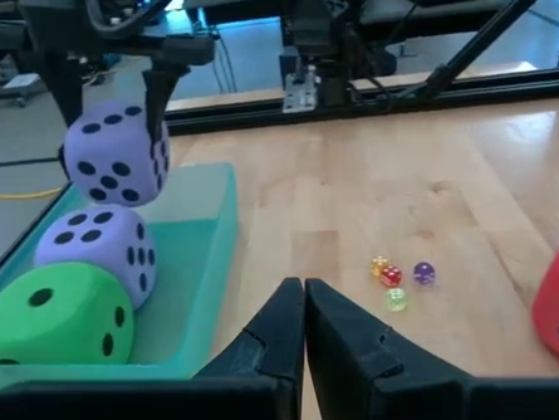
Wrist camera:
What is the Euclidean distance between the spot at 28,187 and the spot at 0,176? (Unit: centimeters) Straight line: 36.8 cm.
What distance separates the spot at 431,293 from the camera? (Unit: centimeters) Close to 34.1 cm.
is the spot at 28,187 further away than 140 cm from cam yes
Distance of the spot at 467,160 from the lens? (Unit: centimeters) I'd say 50.6 cm.
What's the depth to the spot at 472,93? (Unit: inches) About 24.6 in from the camera.
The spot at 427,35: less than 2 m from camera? yes
